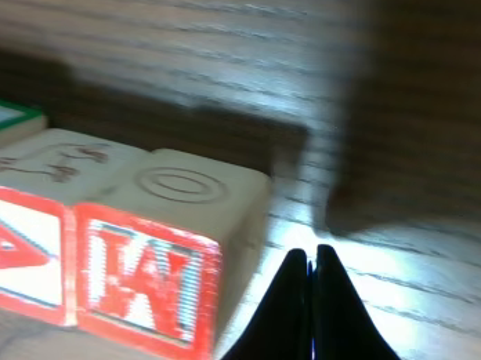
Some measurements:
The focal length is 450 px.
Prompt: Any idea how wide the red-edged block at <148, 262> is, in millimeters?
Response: 28mm

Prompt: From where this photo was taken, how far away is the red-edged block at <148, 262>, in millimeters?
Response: 83mm

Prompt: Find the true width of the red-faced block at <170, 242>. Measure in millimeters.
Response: 37mm

